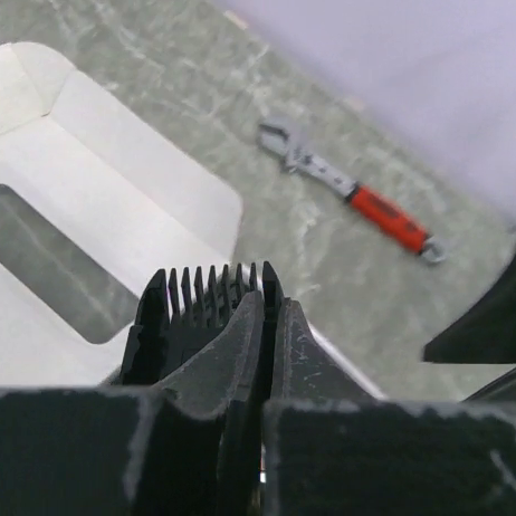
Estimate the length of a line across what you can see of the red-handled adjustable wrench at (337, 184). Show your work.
True span ≈ 25.2 cm
Endpoints: (260, 123), (436, 263)
Span in pixels = √((436 − 260)² + (263 − 123)²) = 225 px
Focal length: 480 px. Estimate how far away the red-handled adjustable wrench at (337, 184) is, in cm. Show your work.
Depth = focal length × true span / span in pixels = 480 × 25.2 / 225 = 53.8 cm
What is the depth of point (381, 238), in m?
0.542
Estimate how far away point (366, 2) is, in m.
0.567
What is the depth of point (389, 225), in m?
0.538
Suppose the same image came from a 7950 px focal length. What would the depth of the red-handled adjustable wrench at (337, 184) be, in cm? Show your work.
Depth = focal length × true span / span in pixels = 7950 × 25.2 / 225 = 890.4 cm
